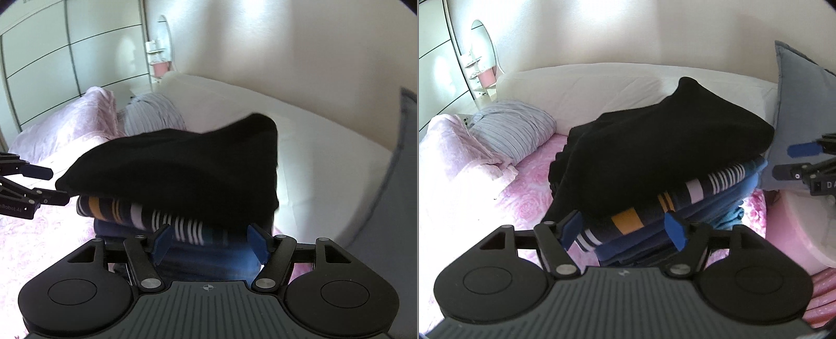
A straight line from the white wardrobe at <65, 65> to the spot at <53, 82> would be 21.3 cm long.
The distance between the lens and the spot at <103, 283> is 5.0 cm.
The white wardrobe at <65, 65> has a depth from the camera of 129.9 cm.
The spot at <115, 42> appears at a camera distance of 145.1 cm.
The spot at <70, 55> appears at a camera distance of 127.0 cm.
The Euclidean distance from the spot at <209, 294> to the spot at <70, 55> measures 221.8 cm.
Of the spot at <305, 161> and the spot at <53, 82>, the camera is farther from the spot at <53, 82>.
